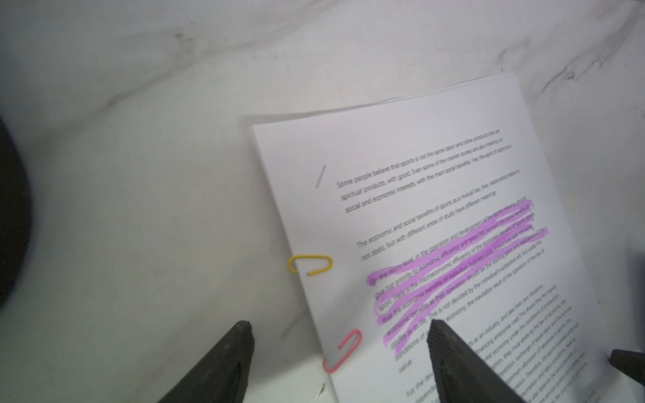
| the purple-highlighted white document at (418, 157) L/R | right |
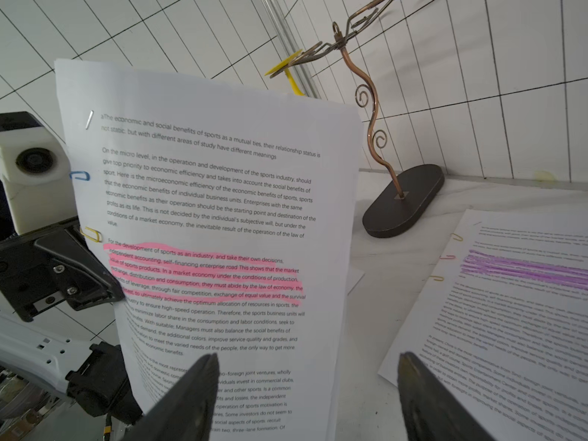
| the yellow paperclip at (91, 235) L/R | left |
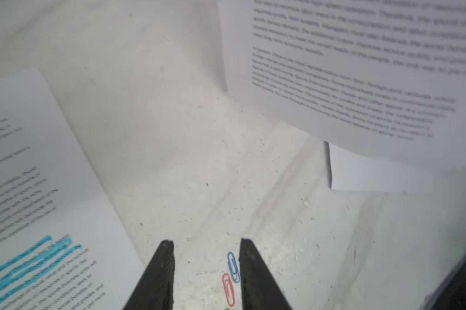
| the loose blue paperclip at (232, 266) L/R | right |
